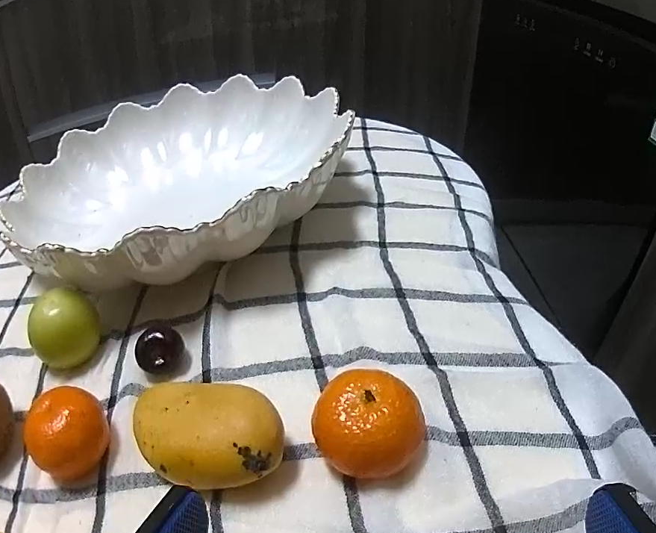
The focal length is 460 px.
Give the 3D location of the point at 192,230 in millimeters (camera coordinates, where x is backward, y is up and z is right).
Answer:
(-240, 21, -73)

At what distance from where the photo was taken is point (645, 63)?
36.3 centimetres

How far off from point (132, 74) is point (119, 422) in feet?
2.802

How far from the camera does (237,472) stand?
165 millimetres

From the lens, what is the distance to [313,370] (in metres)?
0.235

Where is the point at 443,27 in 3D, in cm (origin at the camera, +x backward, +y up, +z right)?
(-83.2, 49.9, 21.1)

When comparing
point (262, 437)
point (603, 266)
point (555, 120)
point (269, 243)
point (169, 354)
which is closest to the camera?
point (262, 437)

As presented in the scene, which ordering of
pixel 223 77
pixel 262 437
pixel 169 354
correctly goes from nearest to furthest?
1. pixel 262 437
2. pixel 169 354
3. pixel 223 77

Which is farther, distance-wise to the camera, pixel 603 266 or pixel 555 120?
pixel 555 120

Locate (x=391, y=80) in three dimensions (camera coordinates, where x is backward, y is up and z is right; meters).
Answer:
(-0.907, 0.395, 0.119)

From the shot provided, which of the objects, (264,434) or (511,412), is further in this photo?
(511,412)

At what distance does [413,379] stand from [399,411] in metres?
0.053

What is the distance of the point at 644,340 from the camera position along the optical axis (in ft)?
1.354

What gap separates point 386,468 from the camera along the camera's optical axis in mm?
170

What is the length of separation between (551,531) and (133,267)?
0.814 feet

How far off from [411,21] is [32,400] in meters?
0.886

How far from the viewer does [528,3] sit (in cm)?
58.7

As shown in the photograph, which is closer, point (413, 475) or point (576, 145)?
point (413, 475)

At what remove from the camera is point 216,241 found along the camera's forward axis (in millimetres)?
255

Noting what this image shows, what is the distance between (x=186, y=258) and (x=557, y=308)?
1.868 feet

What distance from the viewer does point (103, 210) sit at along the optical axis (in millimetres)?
381

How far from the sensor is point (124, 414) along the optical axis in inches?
8.55

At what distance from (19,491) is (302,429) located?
161mm
